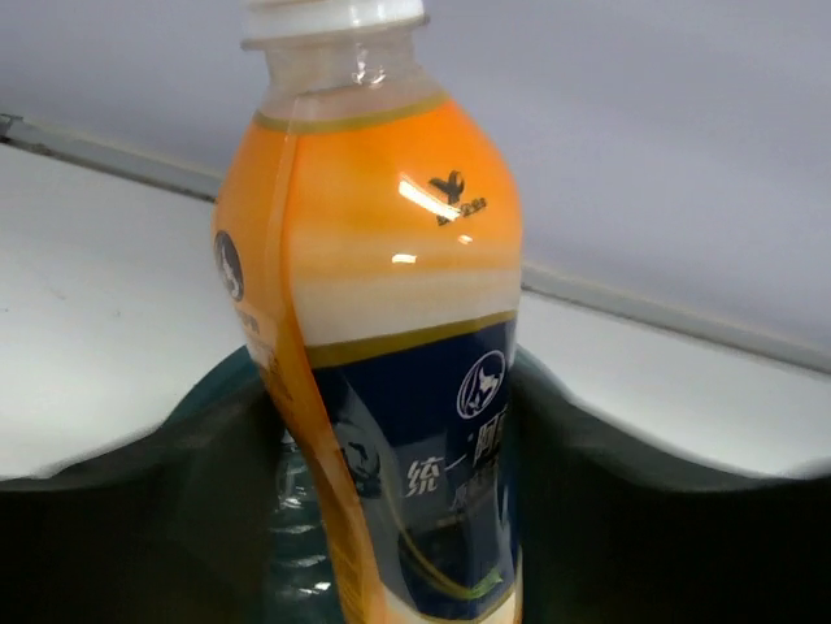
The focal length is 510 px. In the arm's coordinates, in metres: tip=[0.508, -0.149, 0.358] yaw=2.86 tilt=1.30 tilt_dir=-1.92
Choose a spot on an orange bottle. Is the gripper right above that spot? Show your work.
Orange bottle: at (368, 220)
Spot straight below the gripper: (399, 374)
Offset right in the image: about -0.020 m
Offset up in the image: about 0.007 m
Image right, in the arm's axes = (cos(yaw), sin(yaw)) = (cos(2.86), sin(2.86)) = (-0.961, 0.278)
Image up, in the arm's axes = (-sin(yaw), cos(yaw)) = (-0.278, -0.961)
Move = offset right * image right + offset up * image up = -0.020 * (-0.961, 0.278) + 0.007 * (-0.278, -0.961) = (0.017, -0.012) m
New position = tip + move = (0.508, -0.149) + (0.017, -0.012) = (0.525, -0.161) m
Length of the move = sqrt(0.017^2 + (-0.012)^2) = 0.021 m
Lined up (within 0.02 m)? 0.021 >= 0.02, so no
